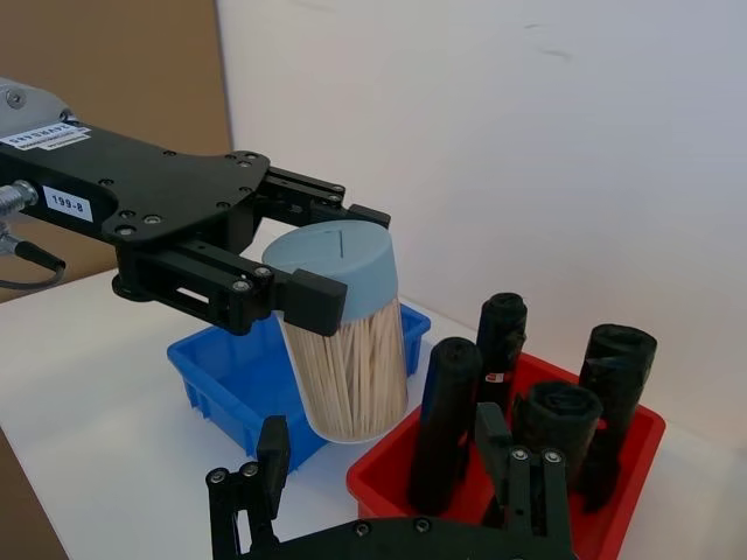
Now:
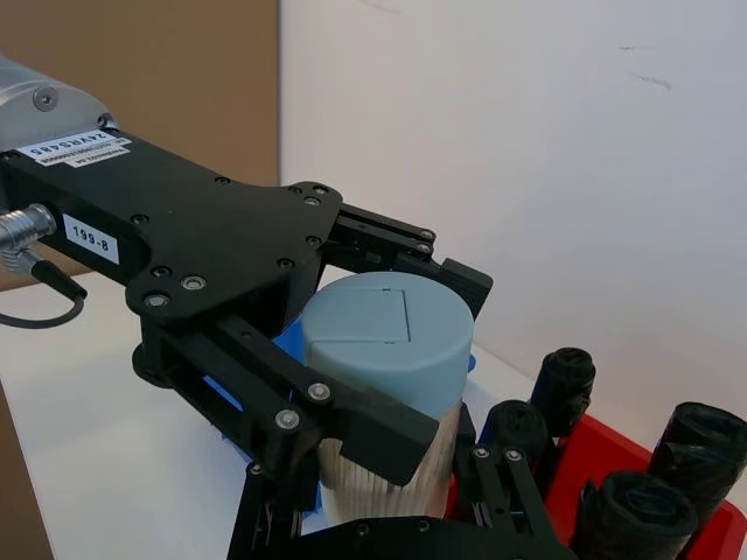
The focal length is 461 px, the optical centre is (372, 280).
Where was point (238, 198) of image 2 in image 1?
[184, 165]
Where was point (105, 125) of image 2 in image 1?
[67, 119]
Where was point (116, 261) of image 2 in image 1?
[89, 219]
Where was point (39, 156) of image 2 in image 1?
[17, 144]
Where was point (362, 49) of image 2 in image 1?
[301, 46]
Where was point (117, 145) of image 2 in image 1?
[79, 132]
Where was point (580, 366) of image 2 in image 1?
[513, 306]
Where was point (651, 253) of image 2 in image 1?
[573, 206]
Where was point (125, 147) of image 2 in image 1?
[86, 134]
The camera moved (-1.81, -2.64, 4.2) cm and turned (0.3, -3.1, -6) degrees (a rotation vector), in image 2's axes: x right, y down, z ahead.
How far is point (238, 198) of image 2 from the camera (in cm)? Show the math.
Match in image 1: (184, 165)
Lens distortion: small
Without the rotation = (184, 165) rotated by (-0.3, 3.1, 6) degrees = (225, 152)
Disparity in y = 152 - 198 = -46 px
Pixels from centre = 152 - 280 = -128 px
Depth = (focal length × move down - pixels from centre × move ahead) / disparity = (461 × (-2.64) - (-128) × 4.2) / (-46) = (-1217.04 - (-537.6)) / (-46) = -679.44 / (-46) = 14.8 cm
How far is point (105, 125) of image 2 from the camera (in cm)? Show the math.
Match in image 1: (67, 119)
Lens distortion: small
Without the rotation = (67, 119) rotated by (-0.3, 3.1, 6) degrees = (120, 98)
Disparity in y = 98 - 125 = -27 px
Pixels from centre = 98 - 280 = -182 px
Depth = (focal length × move down - pixels from centre × move ahead) / disparity = (461 × (-2.64) - (-182) × 4.2) / (-27) = (-1217.04 - (-764.4)) / (-27) = -452.64 / (-27) = 16.8 cm
